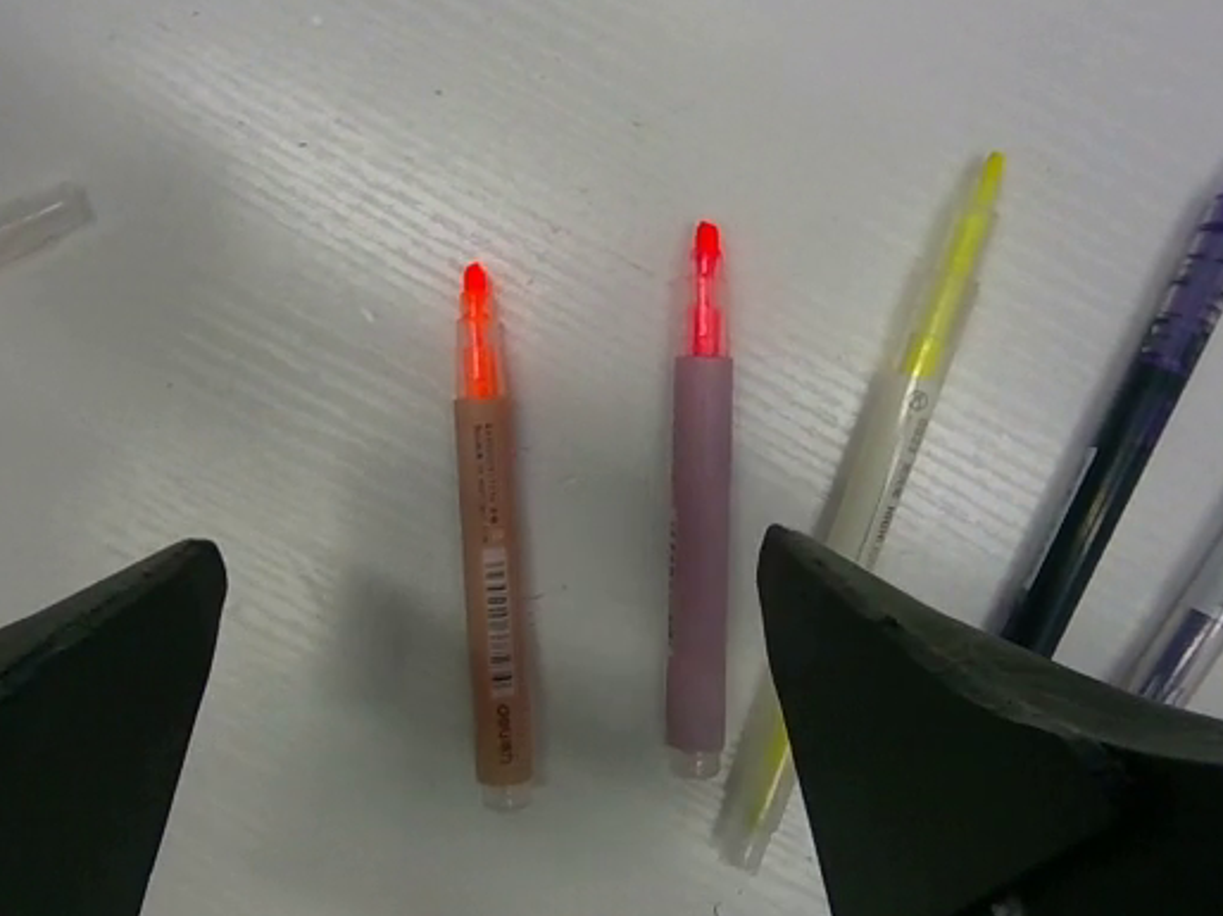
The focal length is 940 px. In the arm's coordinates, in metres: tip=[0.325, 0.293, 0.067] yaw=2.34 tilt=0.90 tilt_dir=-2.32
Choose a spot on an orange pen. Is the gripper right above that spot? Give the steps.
Orange pen: at (481, 410)
Going straight down, the gripper lands at: (506, 538)
Gap right in the image ≈ -0.004 m
Gap up in the image ≈ 0.025 m
Image right, in the arm's axes = (cos(yaw), sin(yaw)) = (cos(2.34), sin(2.34)) = (-0.696, 0.718)
Image up, in the arm's axes = (-sin(yaw), cos(yaw)) = (-0.718, -0.696)
Move = gap right · image right + gap up · image up = -0.004 · (-0.696, 0.718) + 0.025 · (-0.718, -0.696) = (-0.015, -0.020) m
Target = tip + move = (0.325, 0.293) + (-0.015, -0.020) = (0.310, 0.273) m
Length of the move = √((-0.015)² + (-0.020)²) = 0.025 m
Lined up (within 0.02 m)? 0.025 ≥ 0.02, so no
